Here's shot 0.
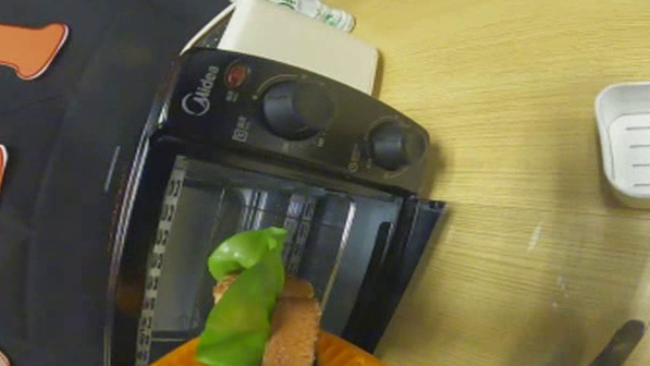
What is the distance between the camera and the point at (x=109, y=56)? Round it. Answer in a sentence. The camera sees the point at (x=109, y=56) at a depth of 53 centimeters.
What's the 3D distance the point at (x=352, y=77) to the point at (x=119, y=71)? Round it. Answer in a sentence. From the point at (x=352, y=77) to the point at (x=119, y=71) it is 47 centimeters.
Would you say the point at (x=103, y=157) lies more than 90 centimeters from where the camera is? Nope
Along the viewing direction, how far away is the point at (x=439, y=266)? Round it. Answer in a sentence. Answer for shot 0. The range from the camera to the point at (x=439, y=266) is 23 centimeters.
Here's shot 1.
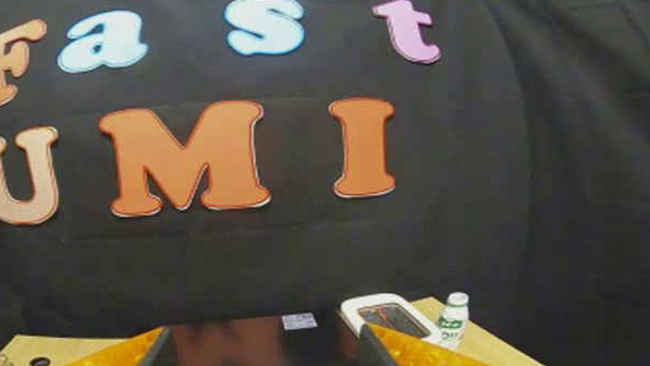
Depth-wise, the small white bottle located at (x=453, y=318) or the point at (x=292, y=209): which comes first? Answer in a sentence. In this photo, of the small white bottle located at (x=453, y=318) and the point at (x=292, y=209), the one closer to the camera is the small white bottle located at (x=453, y=318).
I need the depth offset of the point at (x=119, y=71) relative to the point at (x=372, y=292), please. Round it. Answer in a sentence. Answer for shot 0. Behind the point at (x=372, y=292), at a greater camera distance, sits the point at (x=119, y=71), by 31 centimeters.
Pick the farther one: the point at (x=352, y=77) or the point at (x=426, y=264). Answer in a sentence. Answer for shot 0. Seen from the camera, of the point at (x=352, y=77) and the point at (x=426, y=264) the further one is the point at (x=352, y=77).
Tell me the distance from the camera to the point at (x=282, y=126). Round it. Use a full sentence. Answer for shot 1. The distance from the camera to the point at (x=282, y=126) comes out to 81 centimeters.
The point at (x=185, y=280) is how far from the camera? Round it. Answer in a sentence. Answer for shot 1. The distance between the lens and the point at (x=185, y=280) is 77 centimeters.
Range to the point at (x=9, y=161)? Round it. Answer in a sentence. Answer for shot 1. The camera sees the point at (x=9, y=161) at a depth of 62 centimeters.
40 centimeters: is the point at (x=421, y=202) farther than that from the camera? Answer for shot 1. Yep
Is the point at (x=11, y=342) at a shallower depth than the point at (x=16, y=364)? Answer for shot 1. Nope
